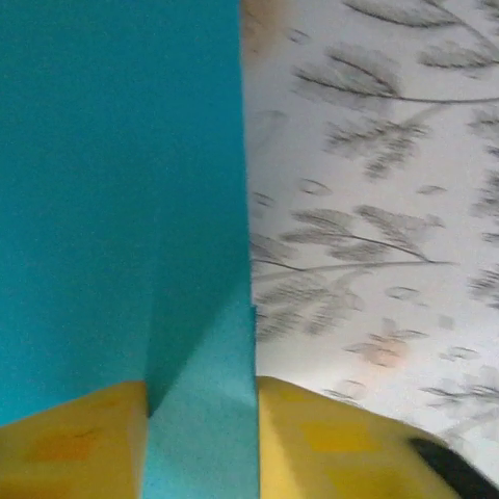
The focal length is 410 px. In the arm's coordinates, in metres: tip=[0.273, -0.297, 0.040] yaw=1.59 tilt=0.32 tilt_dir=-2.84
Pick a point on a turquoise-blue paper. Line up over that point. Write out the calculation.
Turquoise-blue paper: at (79, 124)
Spot straight below the gripper: (202, 374)
Error right in the image ≈ -0.032 m
Error up in the image ≈ 0.066 m
Image right, in the arm's axes = (cos(yaw), sin(yaw)) = (cos(1.59), sin(1.59)) = (-0.019, 1.000)
Image up, in the arm's axes = (-sin(yaw), cos(yaw)) = (-1.000, -0.019)
Move = error right × image right + error up × image up = -0.032 × (-0.019, 1.000) + 0.066 × (-1.000, -0.019) = (-0.065, -0.033) m
Target = tip + move = (0.273, -0.297) + (-0.065, -0.033) = (0.208, -0.330) m
Distance to move = √((-0.065)² + (-0.033)²) = 0.073 m
Already lined up (within 0.02 m)? 0.073 ≥ 0.02, so no
